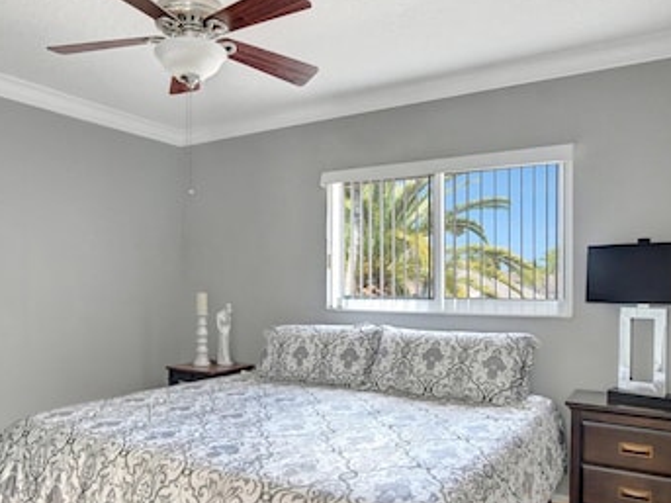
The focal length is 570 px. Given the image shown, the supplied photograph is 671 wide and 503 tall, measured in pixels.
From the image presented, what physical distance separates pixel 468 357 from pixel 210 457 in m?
1.65

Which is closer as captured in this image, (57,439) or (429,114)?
(57,439)

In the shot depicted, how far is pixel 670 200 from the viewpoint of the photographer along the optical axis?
3124 mm

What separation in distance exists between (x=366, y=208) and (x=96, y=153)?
2.00 meters

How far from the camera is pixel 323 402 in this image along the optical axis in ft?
9.48

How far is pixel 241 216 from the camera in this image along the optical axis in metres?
4.59

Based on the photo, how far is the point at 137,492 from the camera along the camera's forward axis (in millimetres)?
1952

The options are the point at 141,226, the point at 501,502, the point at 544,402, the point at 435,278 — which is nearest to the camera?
the point at 501,502

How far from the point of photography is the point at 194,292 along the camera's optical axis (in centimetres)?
481

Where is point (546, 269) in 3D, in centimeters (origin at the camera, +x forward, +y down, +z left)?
(346, 12, -123)

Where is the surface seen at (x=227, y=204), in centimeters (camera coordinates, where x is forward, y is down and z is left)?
(466, -36, 88)

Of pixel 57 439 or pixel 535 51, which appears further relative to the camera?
pixel 535 51

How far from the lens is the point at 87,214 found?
13.3 ft

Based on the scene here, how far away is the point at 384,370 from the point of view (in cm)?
328

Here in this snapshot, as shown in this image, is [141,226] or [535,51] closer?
[535,51]

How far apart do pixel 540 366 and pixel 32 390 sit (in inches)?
127

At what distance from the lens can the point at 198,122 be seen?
184 inches

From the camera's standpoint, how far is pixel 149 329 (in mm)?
4475

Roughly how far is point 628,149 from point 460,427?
185 cm

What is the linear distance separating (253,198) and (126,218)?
98cm

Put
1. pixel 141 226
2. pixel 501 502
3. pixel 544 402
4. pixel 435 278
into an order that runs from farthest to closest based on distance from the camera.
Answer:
pixel 141 226
pixel 435 278
pixel 544 402
pixel 501 502

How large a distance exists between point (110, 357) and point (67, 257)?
2.66 feet

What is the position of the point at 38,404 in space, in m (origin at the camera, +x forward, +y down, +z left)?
(3.63, 1.02, 1.99)
